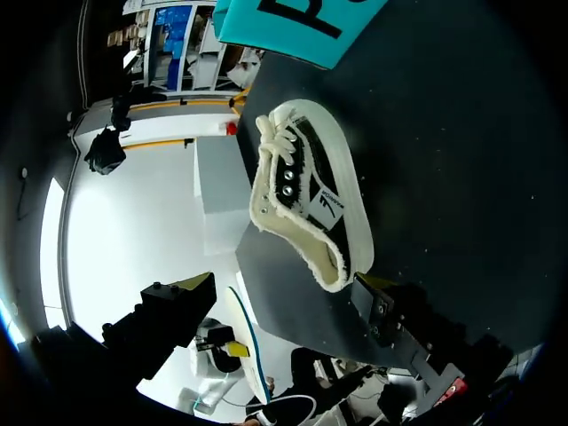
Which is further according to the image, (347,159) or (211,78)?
(211,78)

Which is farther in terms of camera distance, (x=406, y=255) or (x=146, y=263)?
(x=146, y=263)

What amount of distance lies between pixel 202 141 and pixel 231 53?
2095mm

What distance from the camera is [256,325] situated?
4.763 feet

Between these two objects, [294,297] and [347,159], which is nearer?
[347,159]

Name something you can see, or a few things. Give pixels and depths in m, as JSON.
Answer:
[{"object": "shoe", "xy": [306, 200], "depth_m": 0.183}]

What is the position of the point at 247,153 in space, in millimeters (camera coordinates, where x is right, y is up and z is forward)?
(-108, 164, 512)

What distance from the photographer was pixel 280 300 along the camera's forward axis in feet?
1.464

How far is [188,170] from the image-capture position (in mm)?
1751

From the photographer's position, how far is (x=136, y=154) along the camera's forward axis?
1.536m

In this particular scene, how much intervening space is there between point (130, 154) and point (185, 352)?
2.089 metres

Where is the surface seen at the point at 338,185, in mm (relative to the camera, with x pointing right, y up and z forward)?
(57, 27, 194)

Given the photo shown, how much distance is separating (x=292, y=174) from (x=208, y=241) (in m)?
0.483

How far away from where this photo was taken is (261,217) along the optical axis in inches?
9.25

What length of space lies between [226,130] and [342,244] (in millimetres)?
2269

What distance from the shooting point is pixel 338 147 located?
7.98 inches

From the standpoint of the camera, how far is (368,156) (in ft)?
0.611

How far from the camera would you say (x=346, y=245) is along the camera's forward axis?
0.184 metres
